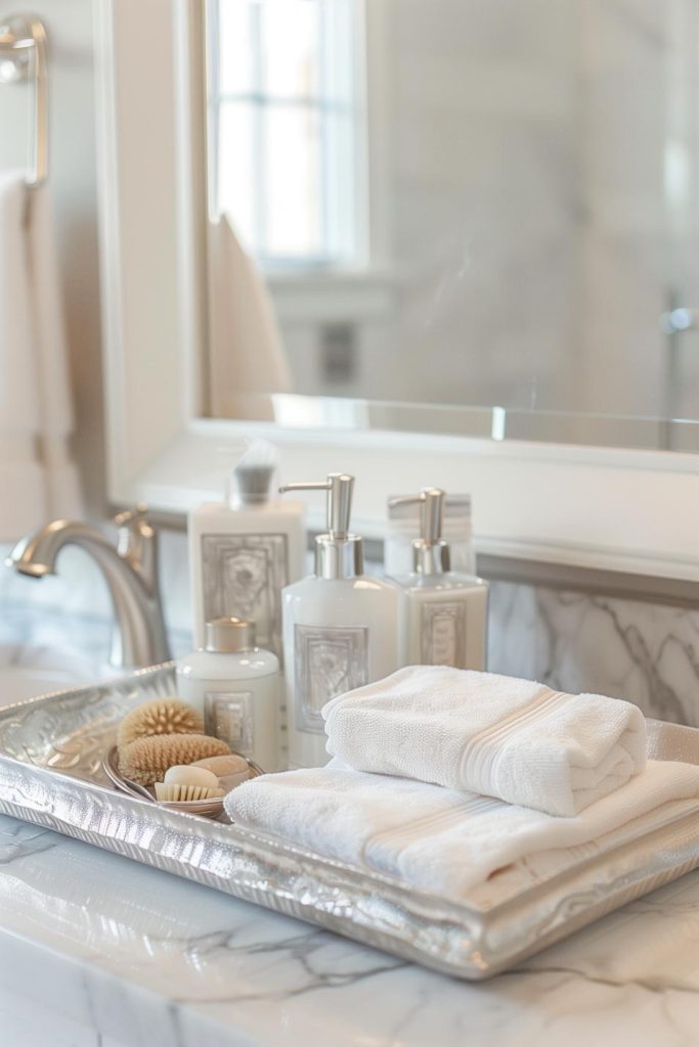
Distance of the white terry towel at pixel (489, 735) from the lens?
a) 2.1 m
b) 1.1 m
b
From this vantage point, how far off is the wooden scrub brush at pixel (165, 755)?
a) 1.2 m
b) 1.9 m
a
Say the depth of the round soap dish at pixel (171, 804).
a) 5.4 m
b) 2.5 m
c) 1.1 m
c
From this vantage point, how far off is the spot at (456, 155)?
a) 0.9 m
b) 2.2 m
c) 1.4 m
c
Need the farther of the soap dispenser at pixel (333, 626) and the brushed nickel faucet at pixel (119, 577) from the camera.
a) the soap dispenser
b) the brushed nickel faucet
b
